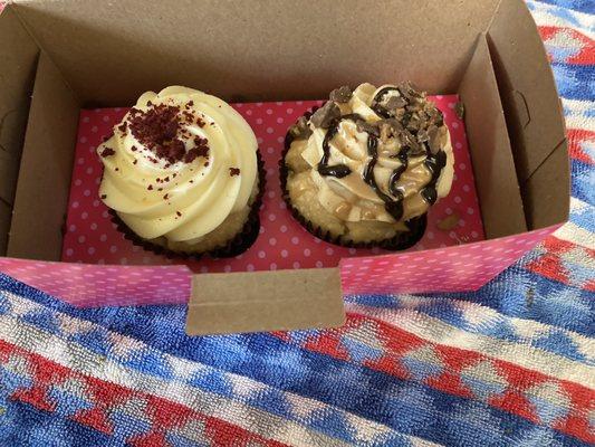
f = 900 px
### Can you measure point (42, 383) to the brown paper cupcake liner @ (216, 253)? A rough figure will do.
9 cm.

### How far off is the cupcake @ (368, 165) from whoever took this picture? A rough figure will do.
36 cm.

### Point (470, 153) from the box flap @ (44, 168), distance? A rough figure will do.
20 cm.

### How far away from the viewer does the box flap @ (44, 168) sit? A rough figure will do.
39 cm.

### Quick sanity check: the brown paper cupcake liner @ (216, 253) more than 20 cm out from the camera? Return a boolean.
True

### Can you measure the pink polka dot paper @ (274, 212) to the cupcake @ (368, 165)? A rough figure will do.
6 cm.

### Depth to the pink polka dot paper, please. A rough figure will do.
41 cm.

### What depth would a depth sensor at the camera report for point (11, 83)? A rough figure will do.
38 cm.

